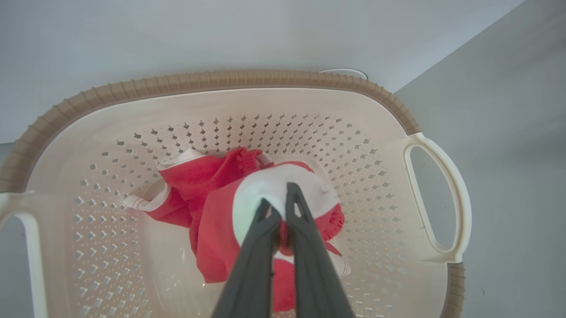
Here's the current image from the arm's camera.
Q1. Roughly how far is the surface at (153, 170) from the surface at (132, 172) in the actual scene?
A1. approx 0.019 metres

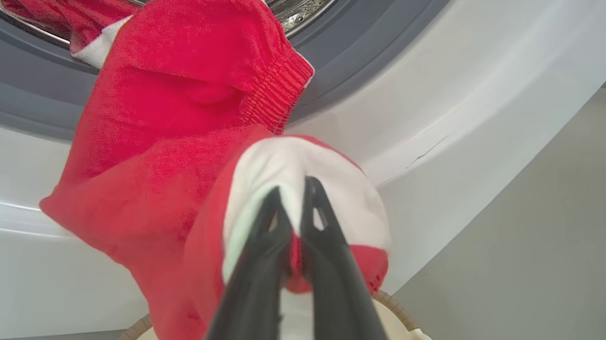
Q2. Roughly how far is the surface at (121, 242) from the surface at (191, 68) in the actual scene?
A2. approx 0.080 metres

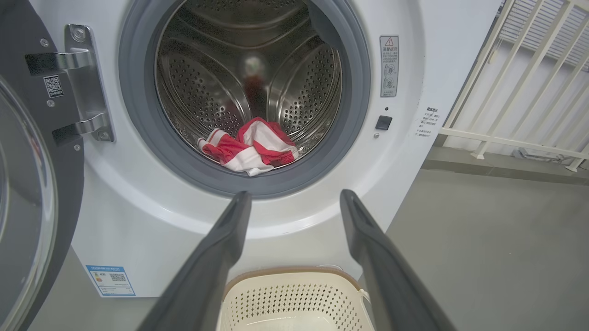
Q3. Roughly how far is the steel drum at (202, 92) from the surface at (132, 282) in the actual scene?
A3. approx 0.463 metres

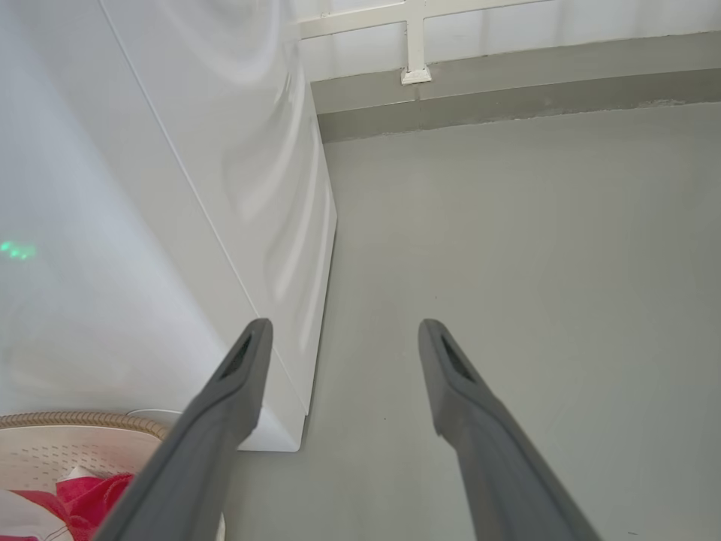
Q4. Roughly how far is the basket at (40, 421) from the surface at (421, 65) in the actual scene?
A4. approx 0.967 metres

